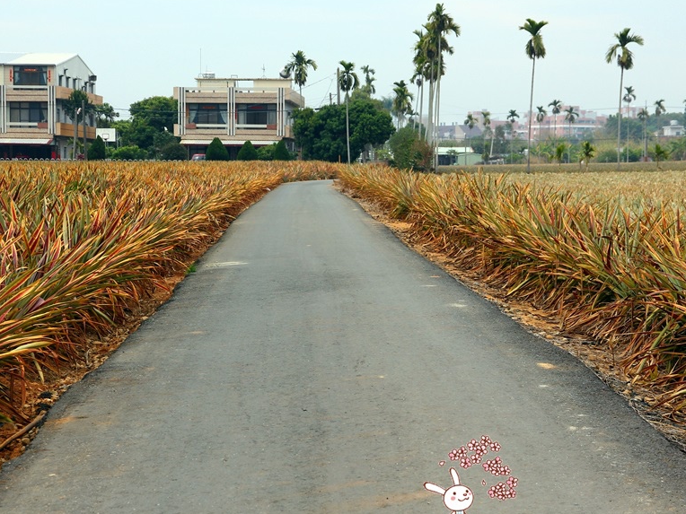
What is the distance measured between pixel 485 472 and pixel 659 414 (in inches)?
68.2

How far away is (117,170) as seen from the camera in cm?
2253

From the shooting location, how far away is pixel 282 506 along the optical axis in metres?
4.05

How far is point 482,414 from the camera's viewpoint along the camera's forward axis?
17.9ft

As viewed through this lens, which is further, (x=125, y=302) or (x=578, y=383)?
(x=125, y=302)

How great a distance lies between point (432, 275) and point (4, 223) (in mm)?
5816

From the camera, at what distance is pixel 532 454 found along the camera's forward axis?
4756mm

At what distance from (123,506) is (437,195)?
1349 cm

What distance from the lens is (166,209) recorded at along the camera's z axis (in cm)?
1338

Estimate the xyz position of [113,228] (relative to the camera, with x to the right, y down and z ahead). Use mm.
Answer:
(-2679, -336, 9857)

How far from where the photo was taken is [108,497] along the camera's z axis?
13.8 ft

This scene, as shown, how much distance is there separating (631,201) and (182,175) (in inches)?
595

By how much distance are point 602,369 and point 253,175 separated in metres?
30.4

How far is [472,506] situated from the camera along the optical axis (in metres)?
4.02

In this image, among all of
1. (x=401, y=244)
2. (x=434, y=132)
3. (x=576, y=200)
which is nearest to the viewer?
(x=576, y=200)

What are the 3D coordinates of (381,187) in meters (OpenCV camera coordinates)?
(1.18, -2.13, 26.14)

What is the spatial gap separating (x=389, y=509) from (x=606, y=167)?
74254mm

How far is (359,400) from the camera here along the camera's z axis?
579 centimetres

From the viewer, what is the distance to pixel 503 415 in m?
5.45

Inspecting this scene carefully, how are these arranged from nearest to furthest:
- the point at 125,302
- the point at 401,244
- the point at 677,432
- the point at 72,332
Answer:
the point at 677,432 < the point at 72,332 < the point at 125,302 < the point at 401,244

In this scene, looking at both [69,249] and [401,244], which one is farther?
[401,244]

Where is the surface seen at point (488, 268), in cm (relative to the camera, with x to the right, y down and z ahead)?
(207, 16, 1207)
